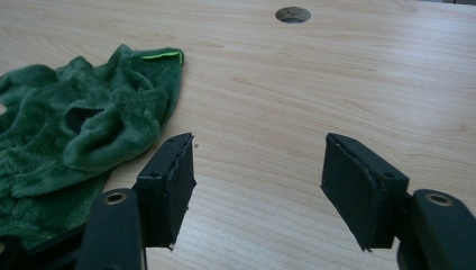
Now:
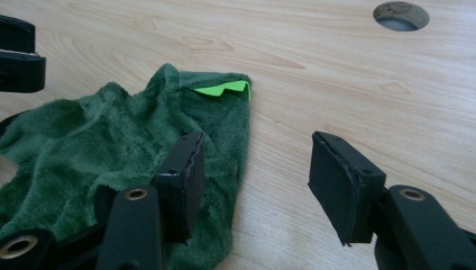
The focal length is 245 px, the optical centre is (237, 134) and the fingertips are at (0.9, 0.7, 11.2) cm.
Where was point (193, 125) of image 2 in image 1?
[139, 74]
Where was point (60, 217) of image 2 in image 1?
[40, 130]
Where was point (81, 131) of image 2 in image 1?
[56, 84]
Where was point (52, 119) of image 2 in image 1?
[34, 75]
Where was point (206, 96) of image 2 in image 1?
[149, 59]
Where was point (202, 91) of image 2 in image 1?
[147, 57]
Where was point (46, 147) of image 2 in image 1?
[30, 92]
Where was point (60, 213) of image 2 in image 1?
[40, 129]
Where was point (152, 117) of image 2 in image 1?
[111, 81]
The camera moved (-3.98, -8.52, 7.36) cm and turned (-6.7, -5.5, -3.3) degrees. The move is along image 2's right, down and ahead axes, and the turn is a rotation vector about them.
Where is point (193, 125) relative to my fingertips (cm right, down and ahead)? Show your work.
Match in image 1: (139, 74)
Lens distortion: small
Corrected for the turn = (139, 74) rotated by (6.7, 5.5, 3.3) degrees = (167, 40)
Parallax in y = 40 − 125 = -85 px
Pixels from centre = 40 − 134 = -94 px
Depth = (focal length × move down − pixels from centre × move ahead) / parallax = (245 × (-8.52) − (-94) × 7.36) / (-85) = (-2087.4 − (-691.84)) / (-85) = -1395.56 / (-85) = 16.4 cm
Right of the camera = (x − centre x) × depth / focal length = (193 − 237) × 16.4 / 245 = -2.9 cm
Down from the camera = (y − centre y) × depth / focal length = (125 − 134) × 16.4 / 245 = -0.6 cm
From the fingertips = (right, down, depth) − fingertips = (-2.9, -0.6, 16.4) − (0.9, 0.7, 11.2) = (-3.8, -1.3, 5.2) cm
Would the fingertips close on that exact spot? no
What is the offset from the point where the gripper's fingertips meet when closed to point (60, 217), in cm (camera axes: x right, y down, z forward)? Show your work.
Match in image 1: (40, 130)
Lens distortion: small
Corrected for the turn = (40, 130) rotated by (6.7, 5.5, 3.3) degrees = (75, 92)
Parallax in y = 92 − 217 = -125 px
Pixels from centre = 92 − 134 = -42 px
Depth = (focal length × move down − pixels from centre × move ahead) / parallax = (245 × (-8.52) − (-42) × 7.36) / (-125) = (-2087.4 − (-309.12)) / (-125) = -1778.28 / (-125) = 14.2 cm
Right of the camera ≈ -10.4 cm
Down from the camera ≈ 4.9 cm
From the fingertips = (right, down, depth) − fingertips = (-10.4, 4.9, 14.2) − (0.9, 0.7, 11.2) = (-11.3, 4.2, 3.0) cm
Would the fingertips close on that exact spot? no
